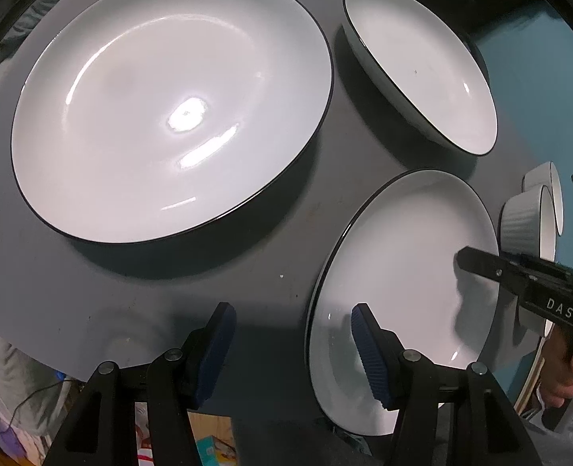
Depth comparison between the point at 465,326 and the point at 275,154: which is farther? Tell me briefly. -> Probably the point at 465,326.
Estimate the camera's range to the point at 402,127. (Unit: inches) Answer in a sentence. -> It's roughly 6.1 inches from the lens.
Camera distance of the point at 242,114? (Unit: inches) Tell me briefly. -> Maybe 4.8 inches.
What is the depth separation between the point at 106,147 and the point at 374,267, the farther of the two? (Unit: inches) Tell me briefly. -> Around 1.7 inches, I think.
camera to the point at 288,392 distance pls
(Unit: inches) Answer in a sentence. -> That's 5.2 inches.
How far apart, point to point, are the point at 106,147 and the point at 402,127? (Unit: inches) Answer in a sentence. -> I get 7.7 inches.
